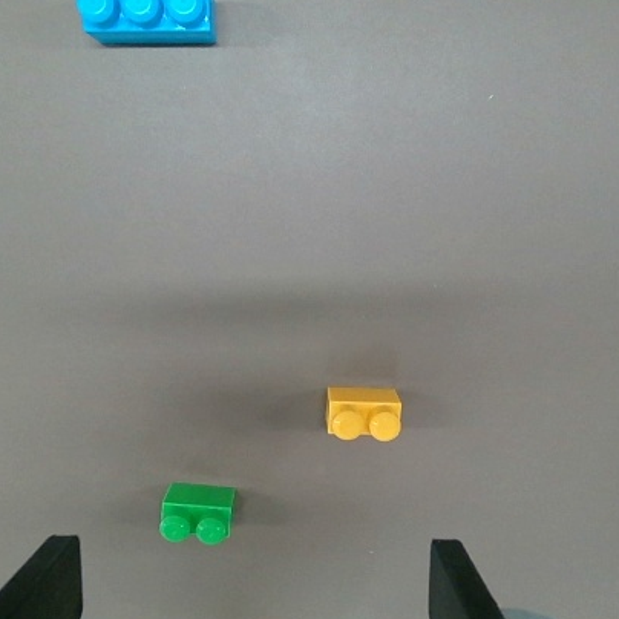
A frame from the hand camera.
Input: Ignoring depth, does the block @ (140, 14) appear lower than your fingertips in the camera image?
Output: no
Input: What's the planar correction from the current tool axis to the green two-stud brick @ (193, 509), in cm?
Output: 8.2 centimetres left; 13.3 centimetres down
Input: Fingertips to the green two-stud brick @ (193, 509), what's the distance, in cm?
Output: 39.2 centimetres
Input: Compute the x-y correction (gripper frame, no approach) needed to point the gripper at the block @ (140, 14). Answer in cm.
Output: 10.3 centimetres left; 26.6 centimetres up
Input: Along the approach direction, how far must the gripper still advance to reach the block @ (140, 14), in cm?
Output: 28.9 centimetres
